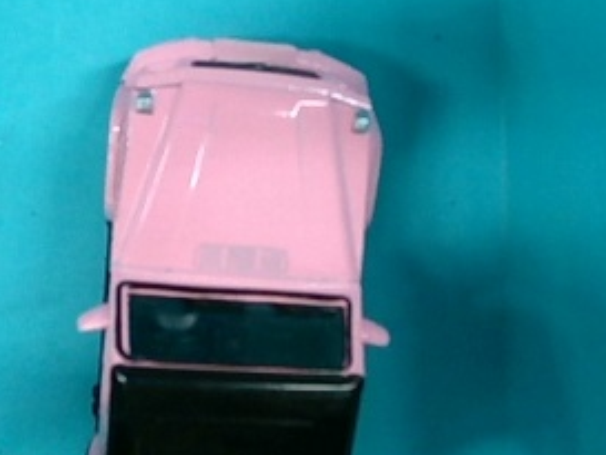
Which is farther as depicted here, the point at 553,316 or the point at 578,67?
the point at 553,316

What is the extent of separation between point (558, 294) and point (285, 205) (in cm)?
6.0

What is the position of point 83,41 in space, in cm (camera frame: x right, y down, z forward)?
(-4.5, -3.8, 17.3)

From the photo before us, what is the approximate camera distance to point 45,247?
0.19 m

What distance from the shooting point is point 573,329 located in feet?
0.56

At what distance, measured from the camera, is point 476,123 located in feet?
0.62

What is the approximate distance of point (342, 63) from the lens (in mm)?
180

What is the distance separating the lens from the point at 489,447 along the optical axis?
0.708ft

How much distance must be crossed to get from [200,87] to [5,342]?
8.1cm

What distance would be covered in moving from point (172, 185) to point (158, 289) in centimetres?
1.9

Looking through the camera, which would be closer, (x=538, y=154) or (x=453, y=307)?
(x=538, y=154)

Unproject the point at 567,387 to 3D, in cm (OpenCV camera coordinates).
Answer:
(5.3, 3.2, 17.6)

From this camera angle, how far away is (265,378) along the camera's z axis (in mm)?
147

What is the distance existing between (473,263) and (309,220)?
57 millimetres

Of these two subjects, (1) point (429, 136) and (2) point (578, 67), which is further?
(1) point (429, 136)

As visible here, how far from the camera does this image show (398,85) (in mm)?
185

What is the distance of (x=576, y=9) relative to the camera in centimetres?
14.9

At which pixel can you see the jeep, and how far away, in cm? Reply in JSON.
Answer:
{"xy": [238, 389], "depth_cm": 14.5}
